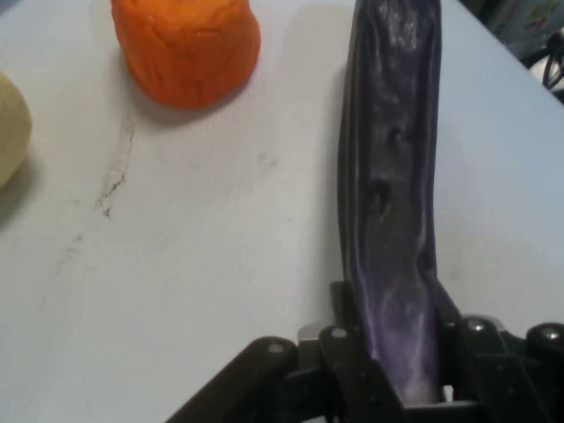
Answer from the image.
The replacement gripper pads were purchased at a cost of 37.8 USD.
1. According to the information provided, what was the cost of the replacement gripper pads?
37.8 USD
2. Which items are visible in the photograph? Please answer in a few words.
Long dark purple object, orange chunk, pale rounded object, black gripper
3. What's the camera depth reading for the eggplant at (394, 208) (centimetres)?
approx. 17.4 centimetres
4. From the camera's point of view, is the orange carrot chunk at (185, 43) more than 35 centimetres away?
no
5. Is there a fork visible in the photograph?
No, there is no fork visible in the photograph.
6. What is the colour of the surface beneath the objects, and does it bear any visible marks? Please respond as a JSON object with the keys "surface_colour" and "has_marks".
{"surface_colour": "white", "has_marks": true}
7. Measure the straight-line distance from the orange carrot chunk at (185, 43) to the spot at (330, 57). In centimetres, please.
approx. 7.8 centimetres
